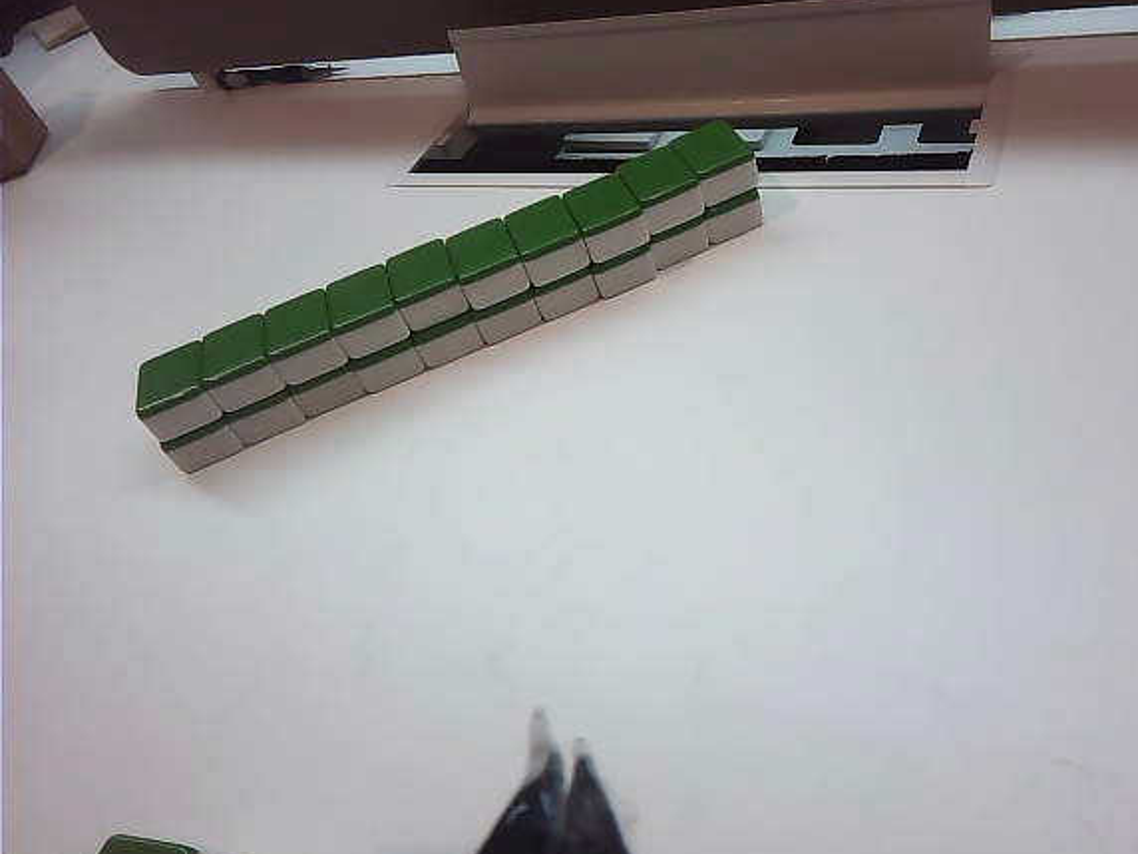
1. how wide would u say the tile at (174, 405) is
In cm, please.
3.2
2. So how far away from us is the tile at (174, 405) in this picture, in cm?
43.7
